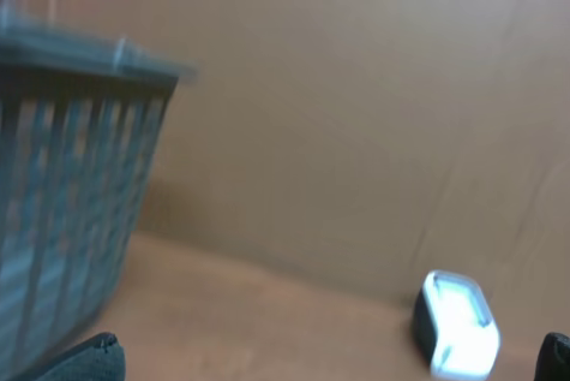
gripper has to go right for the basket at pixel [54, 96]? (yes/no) No.
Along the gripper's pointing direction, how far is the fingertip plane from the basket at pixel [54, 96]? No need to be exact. 147 mm.
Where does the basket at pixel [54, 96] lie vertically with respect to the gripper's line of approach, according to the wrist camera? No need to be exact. Up by 39 mm.
